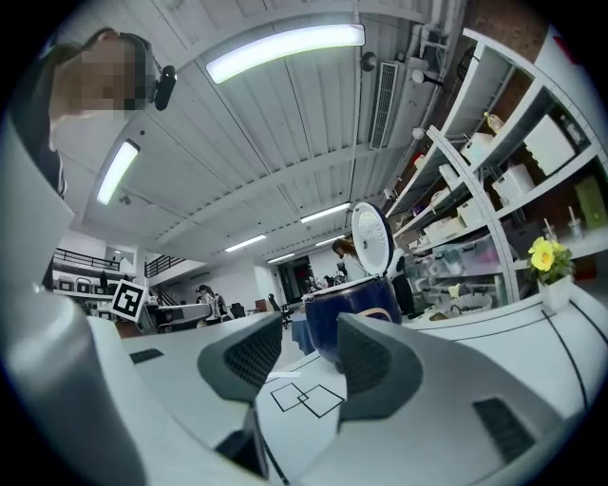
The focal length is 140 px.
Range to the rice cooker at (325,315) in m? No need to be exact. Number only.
0.3
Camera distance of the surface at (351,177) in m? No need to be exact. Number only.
2.6
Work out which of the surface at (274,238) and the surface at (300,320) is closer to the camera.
surface at (300,320)
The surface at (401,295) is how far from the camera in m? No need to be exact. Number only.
1.9
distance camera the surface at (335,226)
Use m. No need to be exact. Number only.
5.4
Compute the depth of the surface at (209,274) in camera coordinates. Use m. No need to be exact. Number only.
5.1
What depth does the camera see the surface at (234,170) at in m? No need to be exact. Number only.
1.9
